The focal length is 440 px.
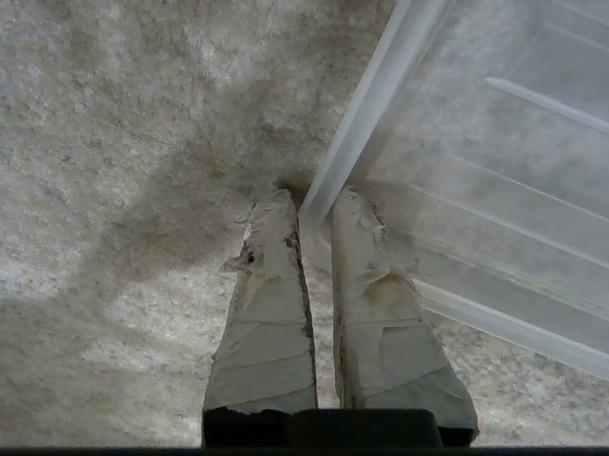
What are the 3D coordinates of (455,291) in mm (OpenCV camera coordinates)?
(48, 21, 143)

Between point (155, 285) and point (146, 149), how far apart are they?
61 millimetres

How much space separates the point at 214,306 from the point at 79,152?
0.07m

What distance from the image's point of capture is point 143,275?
6.10 inches

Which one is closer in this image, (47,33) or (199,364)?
(47,33)

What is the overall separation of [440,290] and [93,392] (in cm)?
19.9

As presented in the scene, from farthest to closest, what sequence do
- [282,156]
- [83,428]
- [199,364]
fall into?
[83,428]
[199,364]
[282,156]

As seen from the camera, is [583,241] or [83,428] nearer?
[583,241]

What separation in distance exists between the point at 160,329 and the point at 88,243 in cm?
5.0

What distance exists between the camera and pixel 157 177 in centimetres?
12.3

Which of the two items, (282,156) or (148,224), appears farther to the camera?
(148,224)

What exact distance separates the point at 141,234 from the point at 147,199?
0.64 inches

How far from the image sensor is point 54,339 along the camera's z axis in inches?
7.83

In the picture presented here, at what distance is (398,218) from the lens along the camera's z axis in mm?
128

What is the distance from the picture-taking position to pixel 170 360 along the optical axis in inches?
7.67

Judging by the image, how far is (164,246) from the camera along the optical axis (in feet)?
0.47

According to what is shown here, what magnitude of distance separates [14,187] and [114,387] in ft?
0.44

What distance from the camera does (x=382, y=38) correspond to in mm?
92

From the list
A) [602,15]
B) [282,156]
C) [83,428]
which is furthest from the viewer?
[83,428]

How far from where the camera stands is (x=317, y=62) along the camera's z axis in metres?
0.10

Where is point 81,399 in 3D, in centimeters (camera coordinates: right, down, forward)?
(-13.1, 10.1, 24.5)

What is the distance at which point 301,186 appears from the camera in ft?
0.39

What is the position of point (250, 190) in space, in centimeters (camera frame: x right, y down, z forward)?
(-1.5, -1.1, 12.3)
